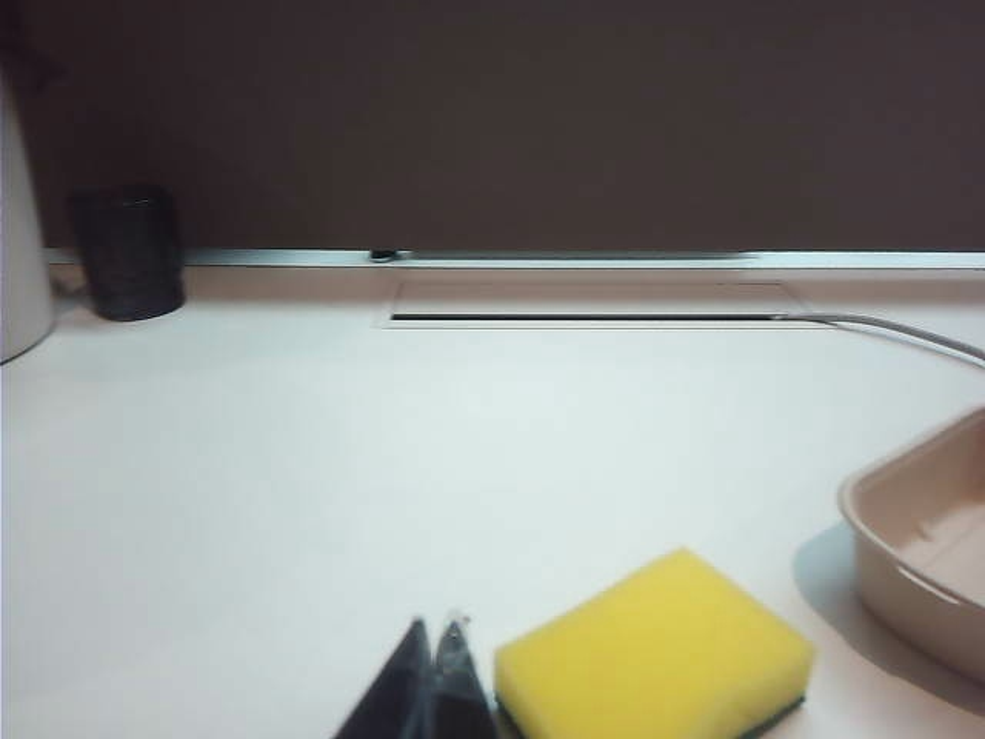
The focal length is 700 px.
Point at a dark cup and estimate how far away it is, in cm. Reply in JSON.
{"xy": [131, 251], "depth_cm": 55.4}
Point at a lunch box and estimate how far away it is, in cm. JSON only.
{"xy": [924, 539], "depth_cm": 35.7}
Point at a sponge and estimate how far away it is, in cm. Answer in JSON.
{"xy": [656, 647], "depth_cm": 25.4}
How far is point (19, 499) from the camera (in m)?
0.370
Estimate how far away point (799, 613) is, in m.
0.313
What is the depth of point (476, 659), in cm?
28.8
